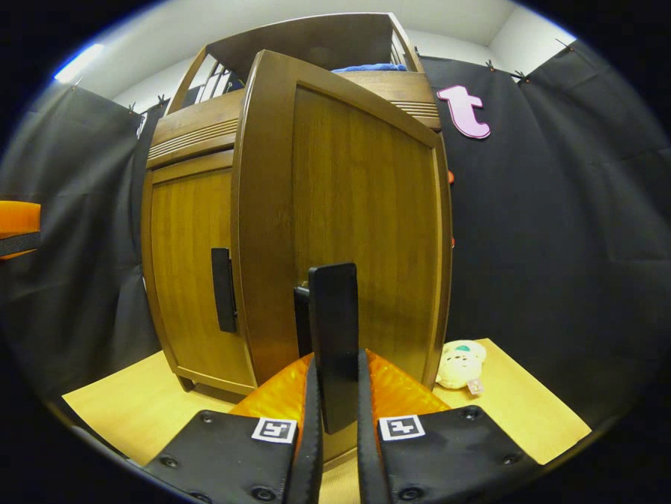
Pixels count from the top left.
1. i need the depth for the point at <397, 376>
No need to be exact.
Approx. 0.11 m.
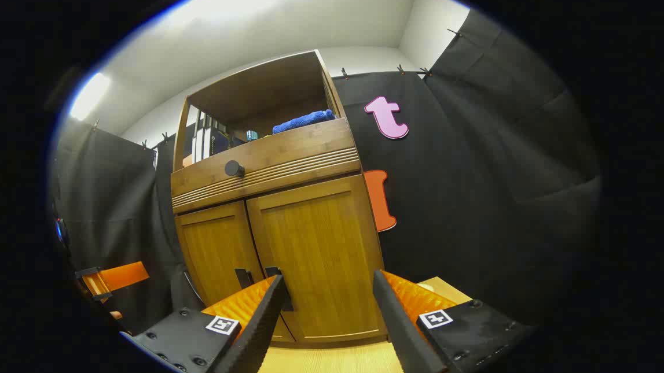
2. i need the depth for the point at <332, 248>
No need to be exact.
Approx. 0.37 m.
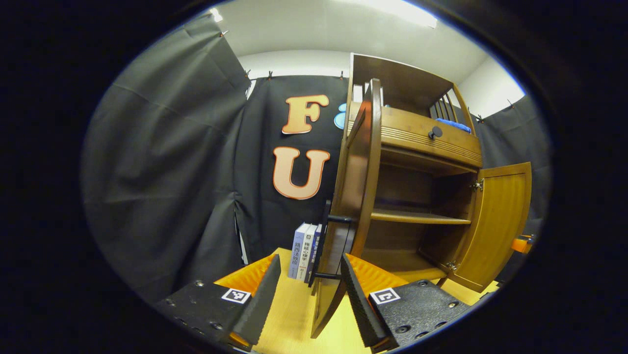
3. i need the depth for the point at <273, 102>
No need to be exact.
Approx. 0.91 m.
